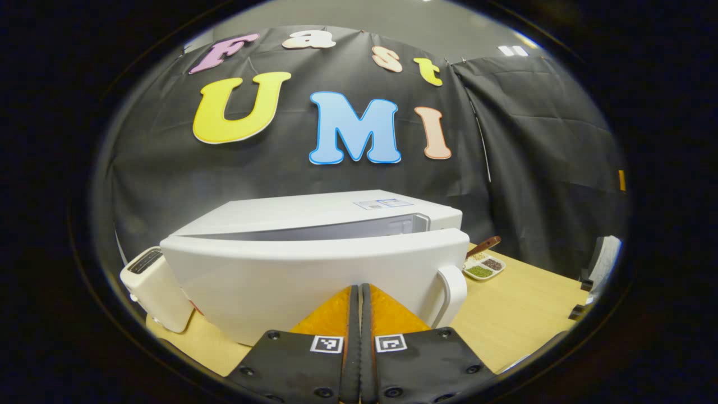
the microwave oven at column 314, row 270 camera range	130 mm
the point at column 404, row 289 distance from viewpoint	150 mm
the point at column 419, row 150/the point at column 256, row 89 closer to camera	The point at column 256, row 89
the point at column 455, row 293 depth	128 mm
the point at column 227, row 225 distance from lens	179 mm
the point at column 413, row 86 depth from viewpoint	712 mm
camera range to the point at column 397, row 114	666 mm
